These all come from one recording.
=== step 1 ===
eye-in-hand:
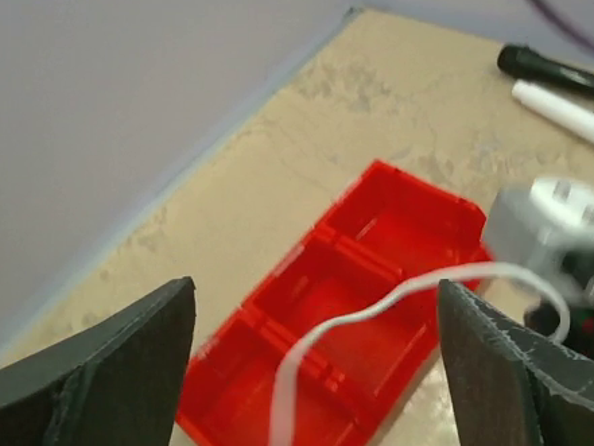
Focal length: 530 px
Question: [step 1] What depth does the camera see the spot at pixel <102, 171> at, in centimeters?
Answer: Roughly 74.1 cm.

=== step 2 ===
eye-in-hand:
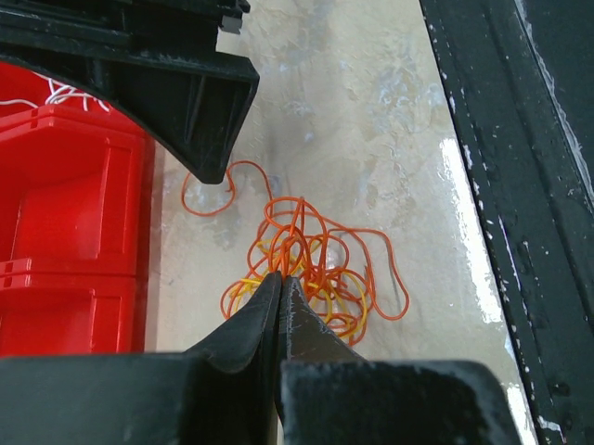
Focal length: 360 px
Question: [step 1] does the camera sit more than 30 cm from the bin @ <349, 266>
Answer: Yes.

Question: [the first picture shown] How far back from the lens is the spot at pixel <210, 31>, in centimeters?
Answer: Roughly 77.9 cm.

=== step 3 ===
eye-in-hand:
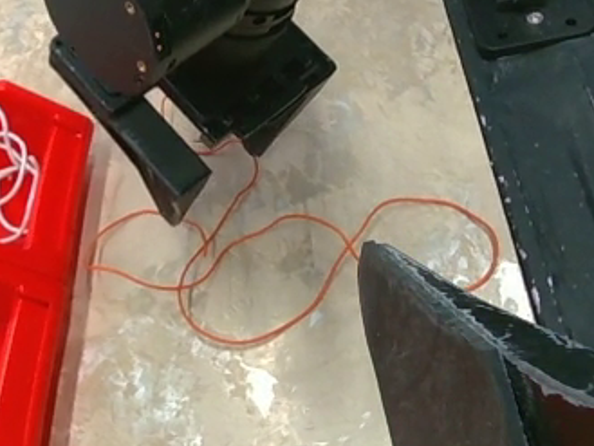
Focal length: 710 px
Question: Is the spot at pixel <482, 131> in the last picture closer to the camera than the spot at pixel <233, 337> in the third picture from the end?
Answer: Yes.

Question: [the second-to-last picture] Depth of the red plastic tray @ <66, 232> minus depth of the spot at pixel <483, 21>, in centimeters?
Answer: Roughly 6.9 cm.

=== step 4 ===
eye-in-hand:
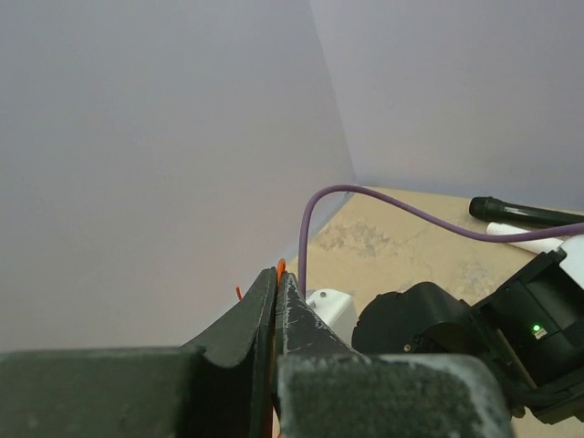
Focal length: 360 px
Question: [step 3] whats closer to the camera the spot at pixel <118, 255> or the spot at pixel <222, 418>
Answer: The spot at pixel <222, 418>.

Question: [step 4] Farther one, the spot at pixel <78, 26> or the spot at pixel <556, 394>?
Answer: The spot at pixel <78, 26>.

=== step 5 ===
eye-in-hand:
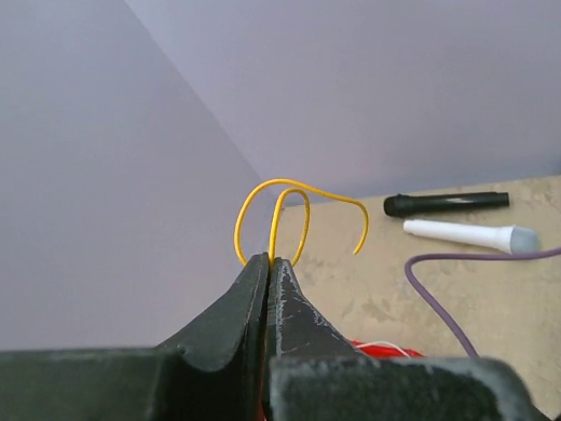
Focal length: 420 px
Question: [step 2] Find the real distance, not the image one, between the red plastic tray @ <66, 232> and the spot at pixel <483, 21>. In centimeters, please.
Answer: Roughly 40.3 cm.

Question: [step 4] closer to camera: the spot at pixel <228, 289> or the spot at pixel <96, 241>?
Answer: The spot at pixel <96, 241>.

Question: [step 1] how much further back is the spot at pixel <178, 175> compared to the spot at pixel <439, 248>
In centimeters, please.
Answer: Roughly 18.9 cm.

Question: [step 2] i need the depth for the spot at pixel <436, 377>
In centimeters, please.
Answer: Roughly 3.3 cm.

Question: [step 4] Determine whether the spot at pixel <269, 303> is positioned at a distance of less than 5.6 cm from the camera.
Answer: No.

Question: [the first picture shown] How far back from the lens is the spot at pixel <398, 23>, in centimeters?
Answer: Roughly 91.7 cm.

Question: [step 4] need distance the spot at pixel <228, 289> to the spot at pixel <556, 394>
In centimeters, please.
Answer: Roughly 59.7 cm.

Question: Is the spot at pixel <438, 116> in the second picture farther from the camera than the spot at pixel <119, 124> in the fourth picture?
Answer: No.

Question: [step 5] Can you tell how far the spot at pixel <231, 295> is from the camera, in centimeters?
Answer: Roughly 10.5 cm.

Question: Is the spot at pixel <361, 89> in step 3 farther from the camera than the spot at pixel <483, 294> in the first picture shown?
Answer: No.

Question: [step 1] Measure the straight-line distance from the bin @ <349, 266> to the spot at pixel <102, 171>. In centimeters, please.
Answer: Roughly 38.1 cm.

